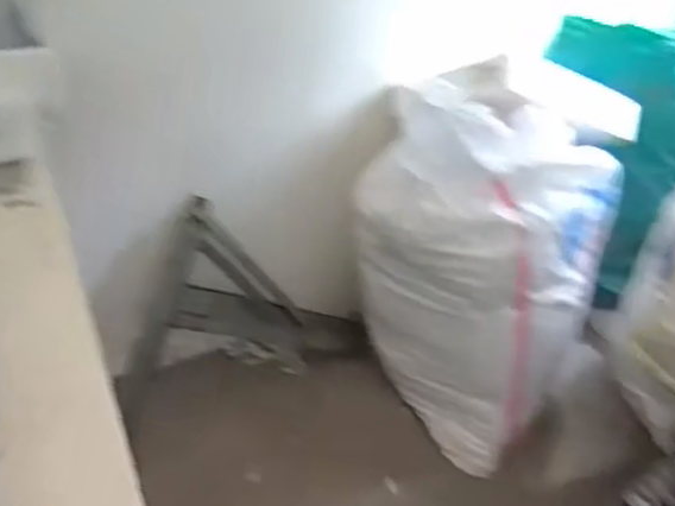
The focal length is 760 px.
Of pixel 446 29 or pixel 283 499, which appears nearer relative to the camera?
pixel 283 499

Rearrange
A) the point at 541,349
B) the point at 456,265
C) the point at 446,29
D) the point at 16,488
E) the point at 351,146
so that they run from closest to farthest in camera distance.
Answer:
the point at 16,488 < the point at 456,265 < the point at 541,349 < the point at 351,146 < the point at 446,29

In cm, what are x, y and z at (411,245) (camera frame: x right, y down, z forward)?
(13.5, -1.4, 138.1)

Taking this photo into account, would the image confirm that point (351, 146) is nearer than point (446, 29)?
Yes

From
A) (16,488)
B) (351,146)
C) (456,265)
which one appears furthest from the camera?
(351,146)

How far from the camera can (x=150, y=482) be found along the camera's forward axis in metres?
1.61

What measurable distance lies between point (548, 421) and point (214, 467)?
0.73 m

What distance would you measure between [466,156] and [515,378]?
48.3 cm

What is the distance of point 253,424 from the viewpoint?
172.5cm

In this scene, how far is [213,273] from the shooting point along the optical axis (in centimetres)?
154.3

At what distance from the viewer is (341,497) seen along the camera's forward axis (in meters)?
1.63

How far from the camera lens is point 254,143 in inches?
79.81

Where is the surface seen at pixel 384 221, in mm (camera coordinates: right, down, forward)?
(86, -58, 1393)

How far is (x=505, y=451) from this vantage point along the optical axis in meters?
1.60

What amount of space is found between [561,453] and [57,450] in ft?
3.91

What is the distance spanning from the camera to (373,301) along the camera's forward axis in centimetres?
153.5

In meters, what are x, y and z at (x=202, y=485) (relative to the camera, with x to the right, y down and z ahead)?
(-0.292, 0.502, 1.626)

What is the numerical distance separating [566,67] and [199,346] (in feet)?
3.36

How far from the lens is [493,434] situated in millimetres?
1541

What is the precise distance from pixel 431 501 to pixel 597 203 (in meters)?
0.70

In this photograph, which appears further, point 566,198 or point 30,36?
point 566,198

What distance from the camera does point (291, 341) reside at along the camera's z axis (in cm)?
170.8

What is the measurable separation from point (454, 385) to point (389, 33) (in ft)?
3.15
